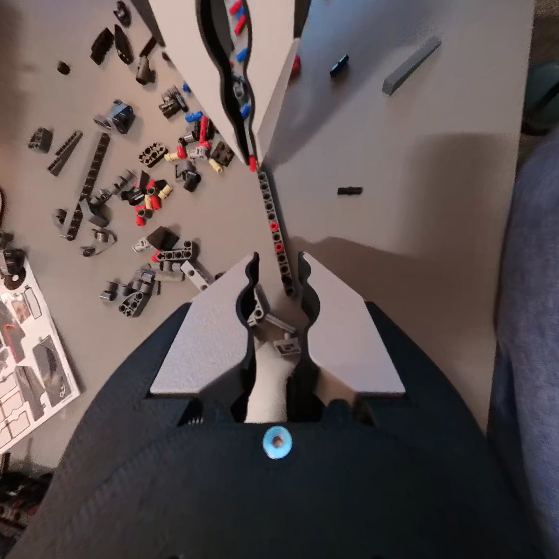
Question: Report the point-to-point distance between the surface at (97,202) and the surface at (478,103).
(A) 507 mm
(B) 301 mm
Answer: (B) 301 mm

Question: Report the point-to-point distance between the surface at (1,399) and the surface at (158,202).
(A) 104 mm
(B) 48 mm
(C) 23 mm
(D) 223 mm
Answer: (D) 223 mm

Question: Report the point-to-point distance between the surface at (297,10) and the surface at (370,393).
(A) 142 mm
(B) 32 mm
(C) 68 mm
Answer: (A) 142 mm

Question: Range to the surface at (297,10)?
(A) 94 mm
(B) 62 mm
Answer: (A) 94 mm

